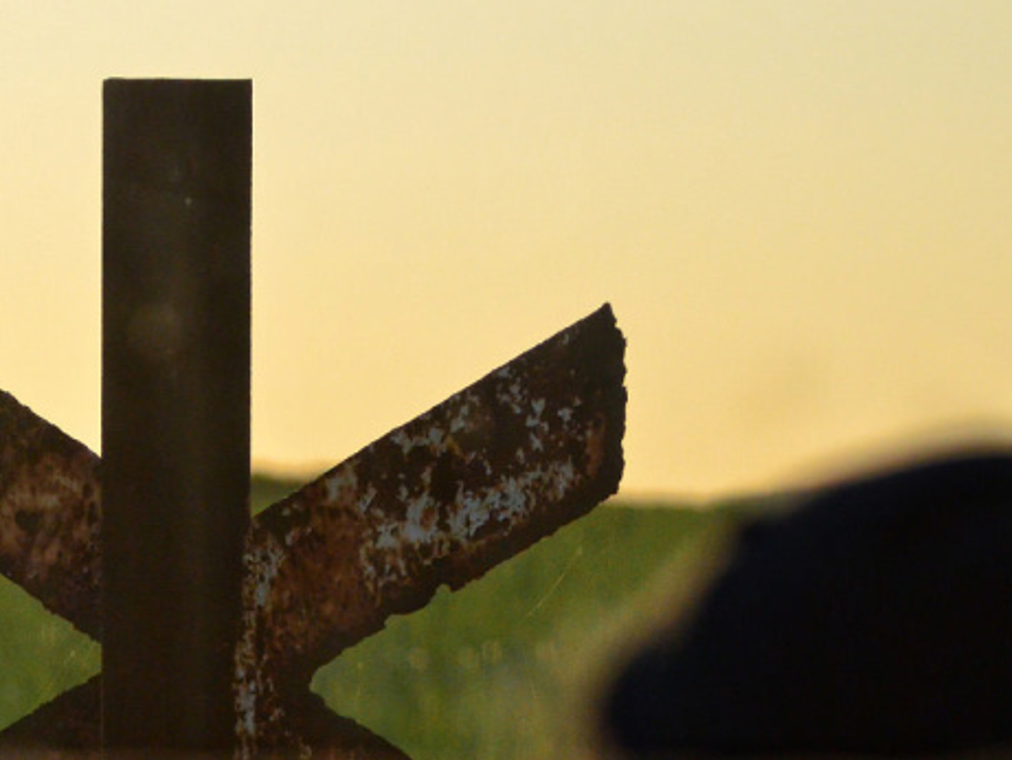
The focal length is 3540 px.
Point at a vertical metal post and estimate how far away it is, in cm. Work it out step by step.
Position in the image: (174, 409)
Endpoints: (167, 745), (181, 86)
Size in pixels = √((181 − 167)² + (745 − 86)²) = 659 px
Physical size ≈ 85.0 cm
Distance = focal length × physical size ÷ size in pixels = 3540 × 85.0 ÷ 659 = 456.6 cm
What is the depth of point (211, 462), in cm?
454.2
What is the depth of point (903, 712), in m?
2.503
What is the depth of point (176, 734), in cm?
456.2
